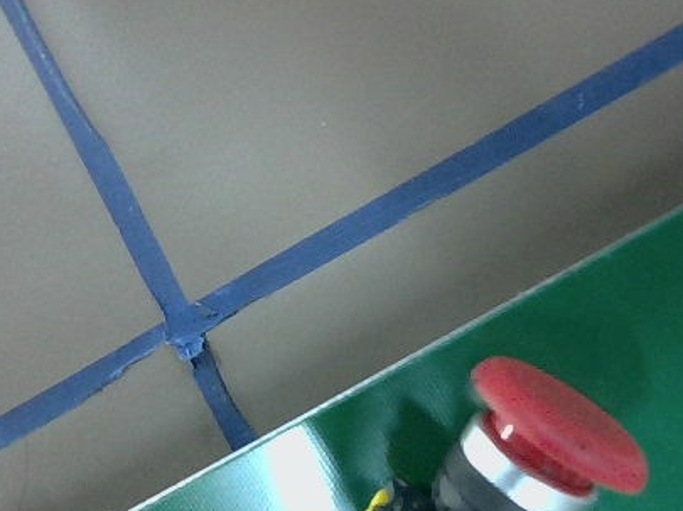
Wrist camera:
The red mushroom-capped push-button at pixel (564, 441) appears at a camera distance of 14.6 centimeters.
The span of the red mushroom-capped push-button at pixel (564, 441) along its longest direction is 3.9 centimeters.
